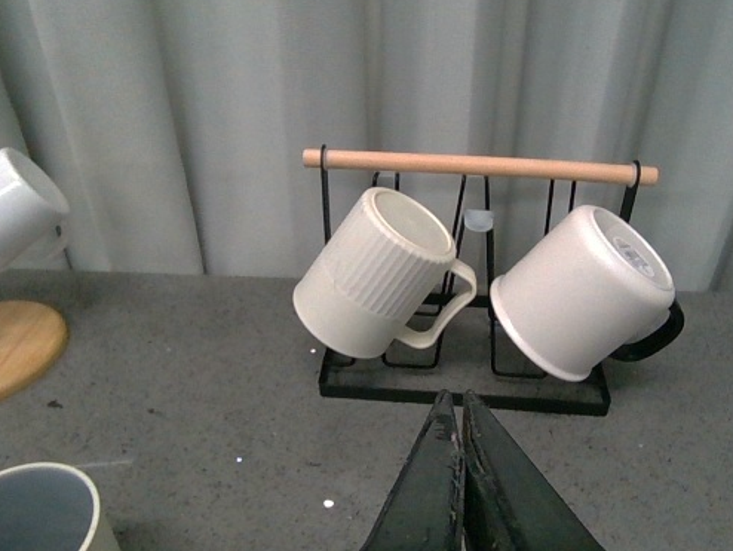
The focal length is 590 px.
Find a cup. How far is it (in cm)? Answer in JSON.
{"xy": [390, 250], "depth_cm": 36.9}
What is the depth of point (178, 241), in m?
0.590
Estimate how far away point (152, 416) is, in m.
0.446
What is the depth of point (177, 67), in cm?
50.6
